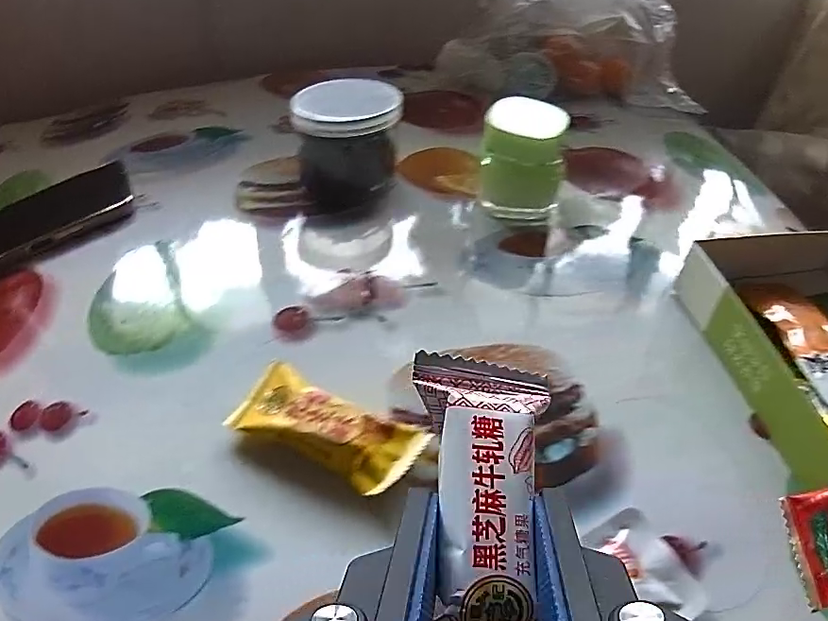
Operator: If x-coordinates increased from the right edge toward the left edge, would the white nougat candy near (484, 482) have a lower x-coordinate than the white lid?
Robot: Yes.
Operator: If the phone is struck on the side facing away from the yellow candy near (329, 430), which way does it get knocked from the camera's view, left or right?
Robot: Right.
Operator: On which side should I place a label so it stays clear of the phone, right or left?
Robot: Right.
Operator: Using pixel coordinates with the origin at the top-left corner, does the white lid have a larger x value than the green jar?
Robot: No.
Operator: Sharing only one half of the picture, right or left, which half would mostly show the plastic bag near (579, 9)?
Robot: Right.
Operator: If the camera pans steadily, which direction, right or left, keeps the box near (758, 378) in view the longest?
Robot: Right.
